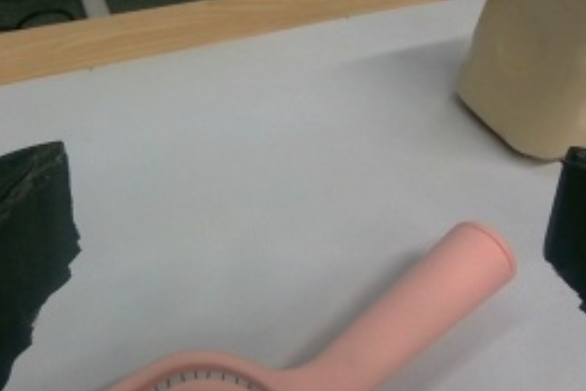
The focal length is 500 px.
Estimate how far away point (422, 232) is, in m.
0.25
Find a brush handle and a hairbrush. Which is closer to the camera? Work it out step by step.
Brush handle: pixel (468, 266), depth ≈ 19.4 cm
Hairbrush: pixel (200, 385), depth ≈ 15.6 cm
Compare the depths: 15.6 < 19.4
Closer to the camera: hairbrush
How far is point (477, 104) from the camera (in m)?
0.30
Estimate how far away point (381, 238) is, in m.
0.24
